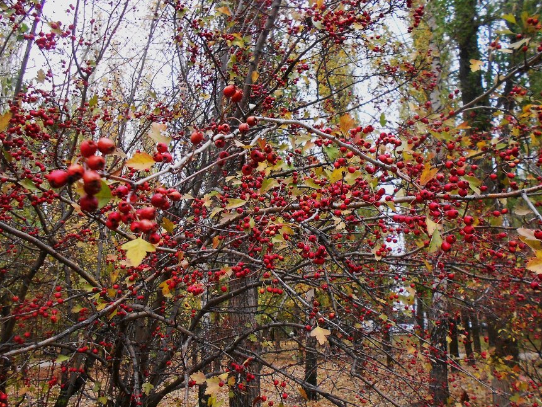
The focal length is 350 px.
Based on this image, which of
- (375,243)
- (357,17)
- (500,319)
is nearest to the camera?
(375,243)

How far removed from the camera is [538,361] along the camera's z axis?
5.80 metres

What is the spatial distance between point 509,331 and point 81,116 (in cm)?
730

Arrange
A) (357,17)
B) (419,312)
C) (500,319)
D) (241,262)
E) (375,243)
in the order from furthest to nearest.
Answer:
(419,312) → (500,319) → (357,17) → (375,243) → (241,262)

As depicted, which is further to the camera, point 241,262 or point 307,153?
point 307,153

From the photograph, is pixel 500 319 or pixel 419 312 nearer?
pixel 500 319

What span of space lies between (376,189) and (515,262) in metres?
2.64

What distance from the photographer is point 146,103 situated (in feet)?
18.0

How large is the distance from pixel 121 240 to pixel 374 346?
2.74 meters

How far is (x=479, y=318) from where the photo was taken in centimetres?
507

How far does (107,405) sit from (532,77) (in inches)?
407

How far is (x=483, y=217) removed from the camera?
254 centimetres

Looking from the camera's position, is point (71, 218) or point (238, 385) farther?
point (71, 218)

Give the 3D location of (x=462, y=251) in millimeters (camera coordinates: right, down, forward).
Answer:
(2300, 577, 4194)

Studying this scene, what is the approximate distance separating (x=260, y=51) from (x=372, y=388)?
3.23 meters

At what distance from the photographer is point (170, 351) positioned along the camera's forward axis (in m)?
3.68

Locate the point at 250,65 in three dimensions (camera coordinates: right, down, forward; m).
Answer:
(-0.21, -1.46, 3.64)

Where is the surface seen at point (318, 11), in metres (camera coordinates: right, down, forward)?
(0.47, -1.90, 3.41)

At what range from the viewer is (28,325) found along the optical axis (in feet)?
13.4

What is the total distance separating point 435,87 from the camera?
6.95 m

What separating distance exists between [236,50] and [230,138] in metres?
2.78

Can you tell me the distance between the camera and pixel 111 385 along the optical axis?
376 cm

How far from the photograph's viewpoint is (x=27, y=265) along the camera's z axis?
168 inches
